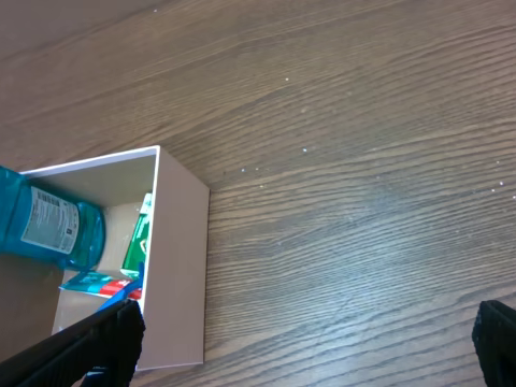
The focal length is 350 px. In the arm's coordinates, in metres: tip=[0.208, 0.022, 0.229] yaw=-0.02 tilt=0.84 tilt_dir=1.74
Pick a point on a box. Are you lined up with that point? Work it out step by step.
Box: at (18, 310)
Going straight down, the gripper lands at: (358, 332)
Offset right in the image ~ -0.331 m
Offset up in the image ~ 0.016 m
Image right, in the arm's axes = (cos(yaw), sin(yaw)) = (cos(-0.02), sin(-0.02)) = (1.000, -0.020)
Image up, in the arm's axes = (-sin(yaw), cos(yaw)) = (0.020, 1.000)
Move = offset right * image right + offset up * image up = -0.331 * (1.000, -0.020) + 0.016 * (0.020, 1.000) = (-0.331, 0.023) m
New position = tip + move = (0.208, 0.022) + (-0.331, 0.023) = (-0.123, 0.045) m
Length of the move = sqrt((-0.331)**2 + 0.023**2) = 0.332 m
Lined up (within 0.02 m)? 0.332 >= 0.02, so no
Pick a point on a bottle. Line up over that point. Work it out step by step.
Bottle: at (23, 220)
Going straight down, the gripper lands at: (358, 332)
Offset right in the image ~ -0.298 m
Offset up in the image ~ 0.091 m
Image right, in the arm's axes = (cos(yaw), sin(yaw)) = (cos(-0.02), sin(-0.02)) = (1.000, -0.020)
Image up, in the arm's axes = (-sin(yaw), cos(yaw)) = (0.020, 1.000)
Move = offset right * image right + offset up * image up = -0.298 * (1.000, -0.020) + 0.091 * (0.020, 1.000) = (-0.296, 0.097) m
New position = tip + move = (0.208, 0.022) + (-0.296, 0.097) = (-0.088, 0.119) m
Length of the move = sqrt((-0.296)**2 + 0.097**2) = 0.311 m
Lined up before the move (within 0.02 m)? 0.311 >= 0.02, so no
